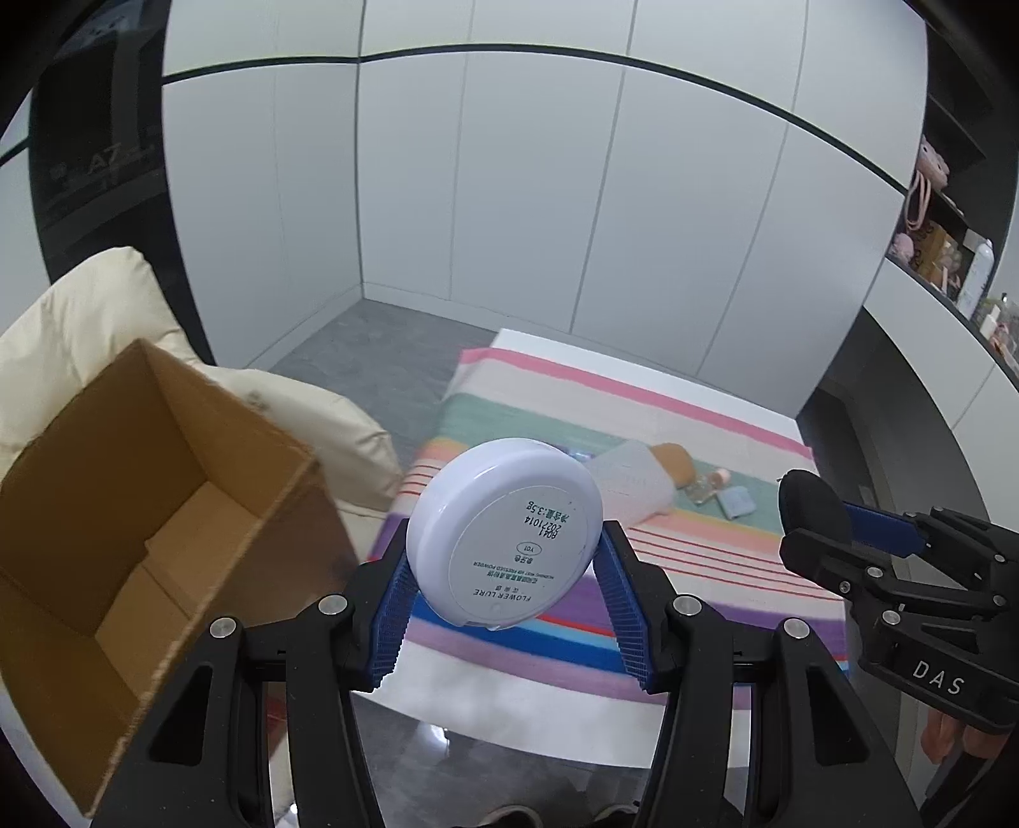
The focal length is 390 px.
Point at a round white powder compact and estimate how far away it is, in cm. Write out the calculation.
Position in the image: (504, 532)
Edges: (430, 608), (573, 458)
Size in the image = √((573 - 430)² + (608 - 458)²) = 207 px
Physical size ≈ 5.3 cm
Distance from the camera = focal length · physical size / size in the image = 390 · 5.3 / 207 = 10.0 cm
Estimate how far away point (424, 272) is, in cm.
136.2
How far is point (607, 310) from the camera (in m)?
1.216
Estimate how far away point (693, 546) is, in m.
0.374
